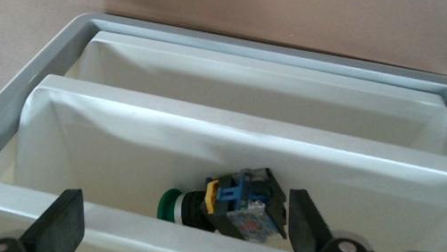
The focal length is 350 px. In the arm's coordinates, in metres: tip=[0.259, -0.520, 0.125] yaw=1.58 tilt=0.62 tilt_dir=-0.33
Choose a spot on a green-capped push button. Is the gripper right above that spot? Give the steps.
Green-capped push button: pixel (224, 206)
Spot straight below the gripper: (187, 208)
Error right in the picture ~ 0.014 m
Error up in the picture ~ -0.035 m
Picture right, in the arm's axes = (cos(yaw), sin(yaw)) = (cos(1.58), sin(1.58)) = (-0.009, 1.000)
Picture up, in the arm's axes = (-sin(yaw), cos(yaw)) = (-1.000, -0.009)
Move = error right * picture right + error up * picture up = 0.014 * (-0.009, 1.000) + (-0.035) * (-1.000, -0.009) = (0.035, 0.014) m
Goal = tip + move = (0.259, -0.520) + (0.035, 0.014) = (0.294, -0.506) m
Distance to move = sqrt(0.035**2 + 0.014**2) = 0.038 m
Lined up (within 0.02 m)? 0.038 >= 0.02, so no
